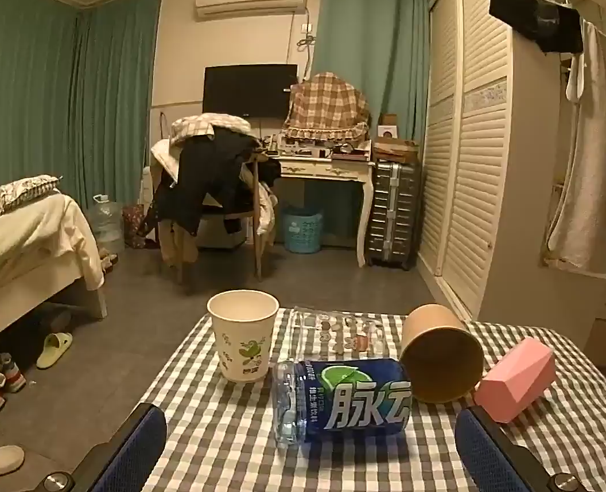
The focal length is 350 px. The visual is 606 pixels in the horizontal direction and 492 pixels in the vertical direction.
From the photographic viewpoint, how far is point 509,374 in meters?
0.28

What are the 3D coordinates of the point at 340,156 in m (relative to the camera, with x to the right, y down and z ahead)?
(0.230, -0.577, 2.198)

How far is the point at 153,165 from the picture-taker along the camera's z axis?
1764 millimetres

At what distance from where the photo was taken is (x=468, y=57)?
60.50 inches

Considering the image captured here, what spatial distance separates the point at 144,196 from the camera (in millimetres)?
2528

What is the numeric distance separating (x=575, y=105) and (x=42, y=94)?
3721 millimetres

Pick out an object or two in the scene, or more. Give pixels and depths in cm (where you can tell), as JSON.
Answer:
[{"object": "white paper cup", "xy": [242, 336], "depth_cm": 31.6}, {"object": "blue-labelled plastic drink bottle", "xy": [343, 402], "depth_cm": 24.2}, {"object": "flat clear plastic tray", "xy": [337, 330]}]

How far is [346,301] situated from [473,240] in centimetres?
72.6

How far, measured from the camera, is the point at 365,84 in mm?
2422

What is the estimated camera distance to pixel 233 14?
2.40 m

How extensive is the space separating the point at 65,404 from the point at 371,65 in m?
2.71

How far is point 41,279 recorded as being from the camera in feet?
3.44

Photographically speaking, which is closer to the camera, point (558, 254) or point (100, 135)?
point (558, 254)

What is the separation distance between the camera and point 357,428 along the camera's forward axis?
0.24 metres

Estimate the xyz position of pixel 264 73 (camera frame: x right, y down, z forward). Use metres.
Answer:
(-0.289, -1.333, 2.460)

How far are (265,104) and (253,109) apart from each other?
0.10 meters

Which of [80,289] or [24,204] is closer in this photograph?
[24,204]

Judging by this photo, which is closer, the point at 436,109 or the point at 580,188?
the point at 580,188
